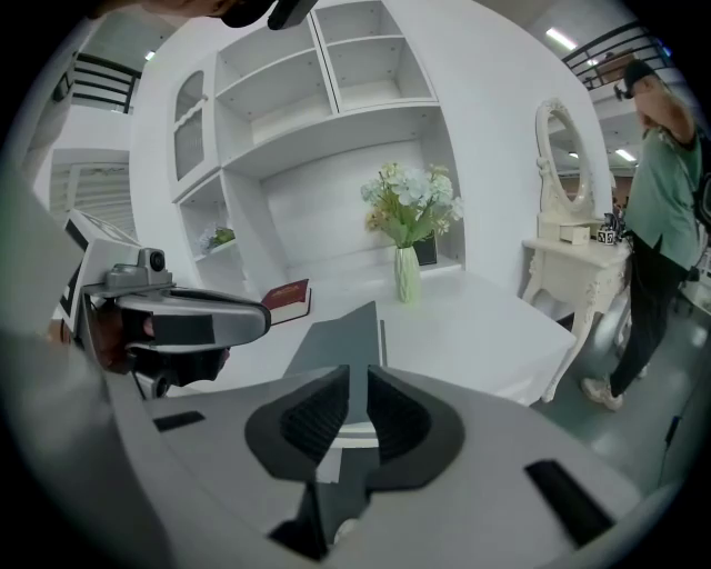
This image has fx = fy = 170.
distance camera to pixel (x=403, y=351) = 24.4 centimeters
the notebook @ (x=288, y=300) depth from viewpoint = 42.9 centimeters
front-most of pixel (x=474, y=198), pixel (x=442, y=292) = pixel (x=442, y=292)
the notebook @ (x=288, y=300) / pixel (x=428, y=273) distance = 42.6 centimeters
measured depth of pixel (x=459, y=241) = 48.6 centimeters
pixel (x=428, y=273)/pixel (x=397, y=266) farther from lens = pixel (x=428, y=273)
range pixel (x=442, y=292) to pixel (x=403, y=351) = 21.6 centimeters
